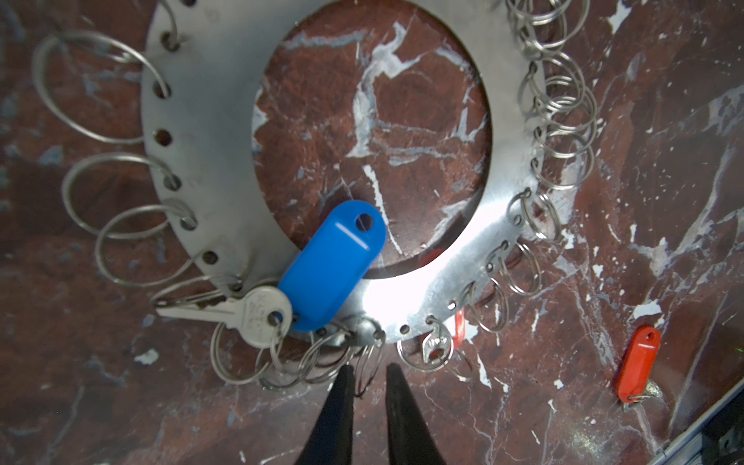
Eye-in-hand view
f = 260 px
**In the camera image, which way should you move to go from the red-orange key near (647, 340) toward the blue key near (329, 267), right or left?**
left

**Comparing closeness to the camera, which of these claims is accurate: the blue key near (329, 267) is nearer or the red-orange key near (647, 340) is nearer?**
the blue key is nearer

**Which way does the red-orange key near (647, 340) slide in the picture if it's pulled away from the blue key near (329, 267), right or left?**
right

**Does a band rising from the image's bottom edge touch the blue key near (329, 267) before it touches the red-orange key near (647, 340)?**
no

